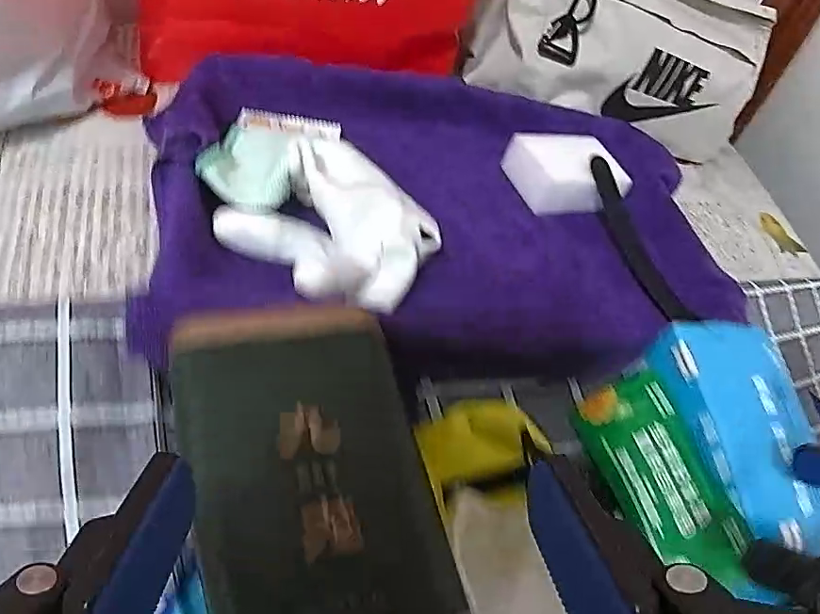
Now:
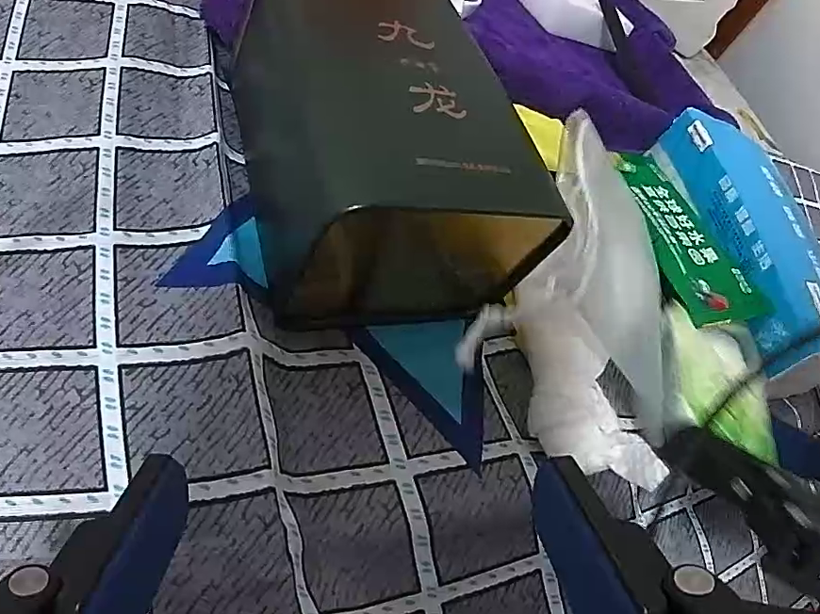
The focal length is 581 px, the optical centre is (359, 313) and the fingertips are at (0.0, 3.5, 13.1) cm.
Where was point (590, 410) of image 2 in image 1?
out of view
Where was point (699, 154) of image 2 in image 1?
[686, 386]
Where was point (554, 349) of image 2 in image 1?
out of view
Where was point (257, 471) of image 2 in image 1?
out of view
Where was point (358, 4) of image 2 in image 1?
[261, 377]
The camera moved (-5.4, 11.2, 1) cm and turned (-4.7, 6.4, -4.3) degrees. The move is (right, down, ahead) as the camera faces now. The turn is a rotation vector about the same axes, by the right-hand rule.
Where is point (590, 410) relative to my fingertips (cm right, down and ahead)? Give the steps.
Same point in image 1: out of view, so can't triangulate
Estimated depth ≈ 17.4 cm
Right of the camera ≈ 7.4 cm
Down from the camera ≈ 3.1 cm
From the fingertips = (right, down, depth) − fingertips = (7.4, 3.1, 17.4) − (0.0, 3.5, 13.1) = (7.4, -0.4, 4.3) cm
Between the fingers? no
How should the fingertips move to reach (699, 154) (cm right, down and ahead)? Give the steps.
Same point in image 1: (686, 386)
Lens distortion: too large to triangulate
Estimated depth ≈ 27.1 cm
Right of the camera ≈ 18.7 cm
Down from the camera ≈ -8.8 cm
From the fingertips = (right, down, depth) − fingertips = (18.7, -8.8, 27.1) − (0.0, 3.5, 13.1) = (18.7, -12.3, 14.0) cm
Between the fingers? no
